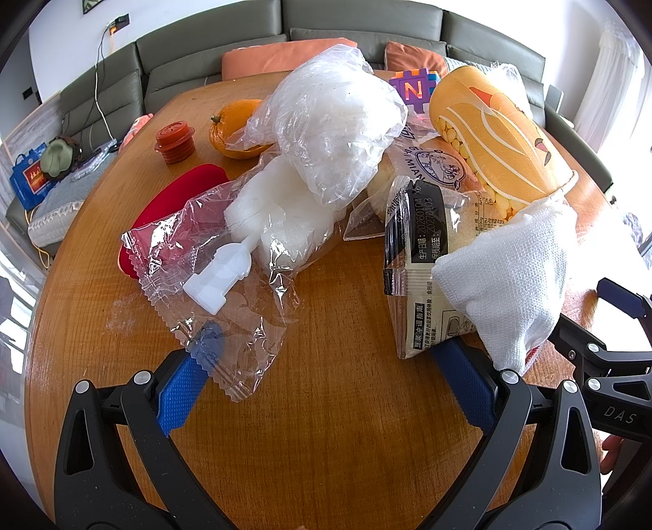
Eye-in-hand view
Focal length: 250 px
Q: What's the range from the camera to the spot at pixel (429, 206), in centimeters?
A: About 8.2 cm
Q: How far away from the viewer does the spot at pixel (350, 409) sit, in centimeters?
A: About 7.6 cm
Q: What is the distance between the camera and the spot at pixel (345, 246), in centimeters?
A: About 11.8 cm
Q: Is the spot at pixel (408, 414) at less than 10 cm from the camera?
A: Yes
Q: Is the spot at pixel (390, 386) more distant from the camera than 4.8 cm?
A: Yes
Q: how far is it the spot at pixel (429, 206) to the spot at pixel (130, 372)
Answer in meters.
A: About 0.141 m
